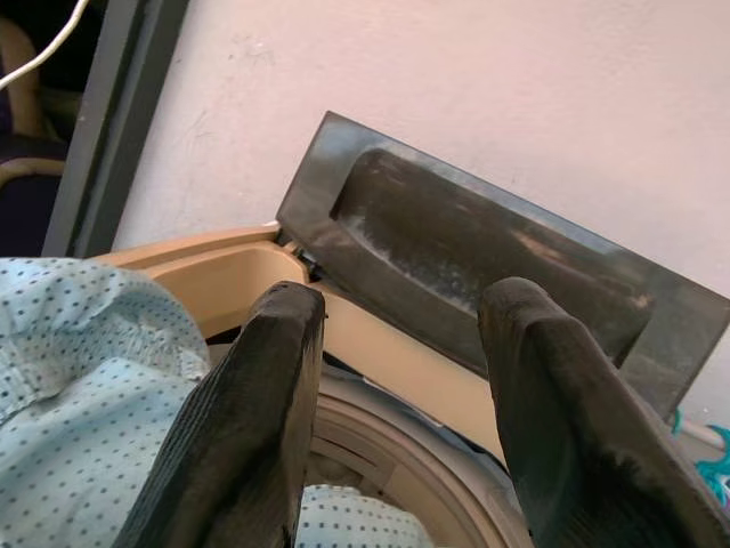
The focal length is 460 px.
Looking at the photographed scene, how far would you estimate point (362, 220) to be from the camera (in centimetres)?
48.2

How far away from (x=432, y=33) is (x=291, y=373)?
2.019 feet

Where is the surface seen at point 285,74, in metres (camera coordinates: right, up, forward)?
(-0.115, 0.271, 0.641)

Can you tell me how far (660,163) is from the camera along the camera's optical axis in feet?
1.776

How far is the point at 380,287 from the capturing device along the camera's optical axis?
0.466m

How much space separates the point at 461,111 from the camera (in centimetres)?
59.2

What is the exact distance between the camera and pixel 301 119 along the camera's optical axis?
648 mm

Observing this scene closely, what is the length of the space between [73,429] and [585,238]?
419mm

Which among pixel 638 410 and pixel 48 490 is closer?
pixel 638 410

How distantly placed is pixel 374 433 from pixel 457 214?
251mm

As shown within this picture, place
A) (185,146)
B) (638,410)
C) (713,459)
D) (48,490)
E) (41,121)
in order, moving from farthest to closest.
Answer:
1. (41,121)
2. (185,146)
3. (713,459)
4. (48,490)
5. (638,410)

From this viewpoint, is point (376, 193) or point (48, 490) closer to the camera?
point (48, 490)

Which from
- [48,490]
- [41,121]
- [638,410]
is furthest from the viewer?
[41,121]

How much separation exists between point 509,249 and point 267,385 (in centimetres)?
41.6

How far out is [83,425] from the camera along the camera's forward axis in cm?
15.8

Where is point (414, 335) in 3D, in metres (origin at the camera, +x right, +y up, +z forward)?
(0.046, -0.065, 0.458)

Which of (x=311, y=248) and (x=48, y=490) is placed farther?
(x=311, y=248)

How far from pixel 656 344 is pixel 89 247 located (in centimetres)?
78.6

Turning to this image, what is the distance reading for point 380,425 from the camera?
506 millimetres

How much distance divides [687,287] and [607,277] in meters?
0.063

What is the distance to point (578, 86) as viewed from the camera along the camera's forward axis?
55.5 cm

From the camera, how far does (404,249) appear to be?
1.551 feet

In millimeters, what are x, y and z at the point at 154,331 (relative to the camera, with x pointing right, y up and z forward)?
(-102, -30, 221)
